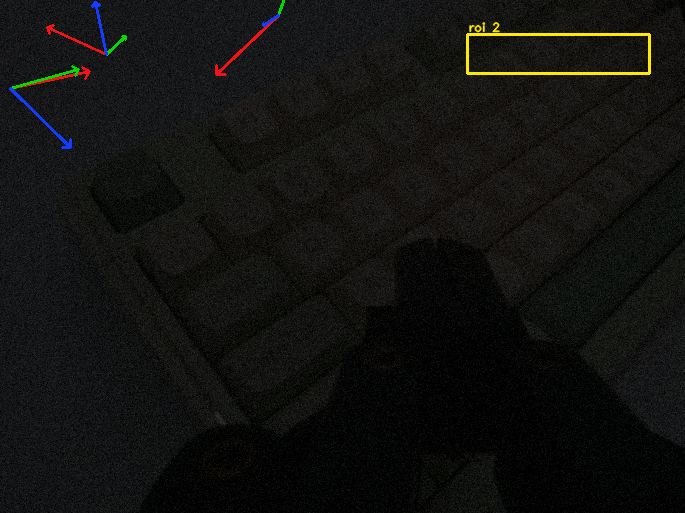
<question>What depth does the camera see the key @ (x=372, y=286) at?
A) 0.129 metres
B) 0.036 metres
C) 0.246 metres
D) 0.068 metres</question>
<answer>A</answer>
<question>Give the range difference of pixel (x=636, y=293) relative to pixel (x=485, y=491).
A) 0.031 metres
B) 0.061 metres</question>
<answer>A</answer>
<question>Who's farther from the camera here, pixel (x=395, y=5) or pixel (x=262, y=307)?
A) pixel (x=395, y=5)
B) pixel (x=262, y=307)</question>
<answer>A</answer>
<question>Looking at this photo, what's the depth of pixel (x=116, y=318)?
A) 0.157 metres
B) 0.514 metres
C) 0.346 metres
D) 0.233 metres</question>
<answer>A</answer>
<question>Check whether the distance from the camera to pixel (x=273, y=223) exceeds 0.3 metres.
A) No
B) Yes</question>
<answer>A</answer>
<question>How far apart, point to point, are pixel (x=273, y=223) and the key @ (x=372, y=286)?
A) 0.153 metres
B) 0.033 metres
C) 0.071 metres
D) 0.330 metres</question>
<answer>B</answer>
